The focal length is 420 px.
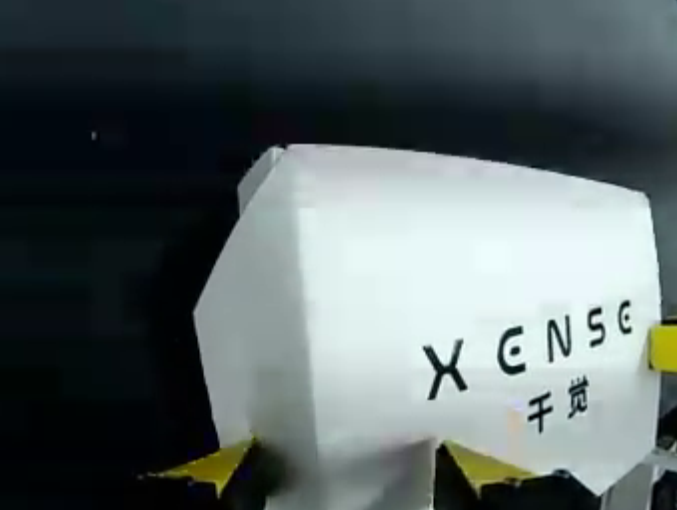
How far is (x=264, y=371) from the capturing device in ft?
0.335

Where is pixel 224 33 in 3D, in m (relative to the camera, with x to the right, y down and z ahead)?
(-0.043, -0.084, 0.139)

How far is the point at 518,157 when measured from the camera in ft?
0.631

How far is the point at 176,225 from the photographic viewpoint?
12.7cm

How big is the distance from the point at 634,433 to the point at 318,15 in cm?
24.9

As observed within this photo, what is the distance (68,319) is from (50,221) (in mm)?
31

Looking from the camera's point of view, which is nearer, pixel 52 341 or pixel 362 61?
pixel 52 341

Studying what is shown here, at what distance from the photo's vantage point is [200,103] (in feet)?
0.438

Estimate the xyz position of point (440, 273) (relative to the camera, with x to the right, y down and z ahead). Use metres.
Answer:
(0.027, 0.005, 0.112)

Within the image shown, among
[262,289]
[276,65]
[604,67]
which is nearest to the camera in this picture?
[262,289]

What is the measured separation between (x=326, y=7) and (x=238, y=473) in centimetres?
17.2

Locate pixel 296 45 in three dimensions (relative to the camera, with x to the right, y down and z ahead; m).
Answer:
(-0.017, -0.082, 0.150)

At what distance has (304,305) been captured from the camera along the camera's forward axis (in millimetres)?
93

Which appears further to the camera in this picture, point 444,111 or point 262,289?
point 444,111

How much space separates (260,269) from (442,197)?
0.174ft

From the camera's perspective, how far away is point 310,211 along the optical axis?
0.316 ft

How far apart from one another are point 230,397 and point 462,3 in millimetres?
216

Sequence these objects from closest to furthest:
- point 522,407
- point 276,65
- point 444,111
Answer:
point 522,407, point 276,65, point 444,111

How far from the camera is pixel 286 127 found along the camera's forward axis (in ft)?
0.476

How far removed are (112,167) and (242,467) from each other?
0.098 meters

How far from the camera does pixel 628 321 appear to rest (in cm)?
16.4

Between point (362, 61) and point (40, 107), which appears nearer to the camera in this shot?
point (40, 107)

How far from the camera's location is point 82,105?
0.117m
